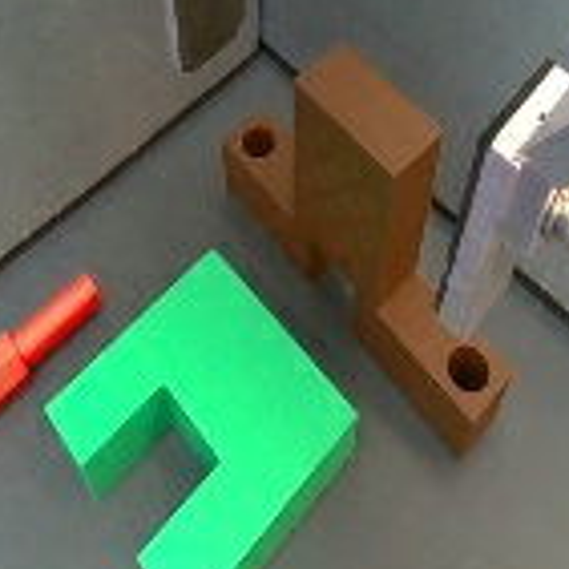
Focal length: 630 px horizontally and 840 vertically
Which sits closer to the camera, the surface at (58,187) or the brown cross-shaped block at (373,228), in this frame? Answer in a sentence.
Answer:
Comparing the surface at (58,187) with the brown cross-shaped block at (373,228), the nearer to the camera is the brown cross-shaped block at (373,228).
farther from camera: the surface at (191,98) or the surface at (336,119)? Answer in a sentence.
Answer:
Measured from the camera, the farther of the surface at (191,98) and the surface at (336,119) is the surface at (191,98).
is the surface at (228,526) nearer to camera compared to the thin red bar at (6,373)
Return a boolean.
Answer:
true
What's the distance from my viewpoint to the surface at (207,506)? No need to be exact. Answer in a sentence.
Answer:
The camera sees the surface at (207,506) at a depth of 261 millimeters.
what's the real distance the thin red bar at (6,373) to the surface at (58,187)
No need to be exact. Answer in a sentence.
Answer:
The thin red bar at (6,373) and the surface at (58,187) sit about 93 millimeters from each other.
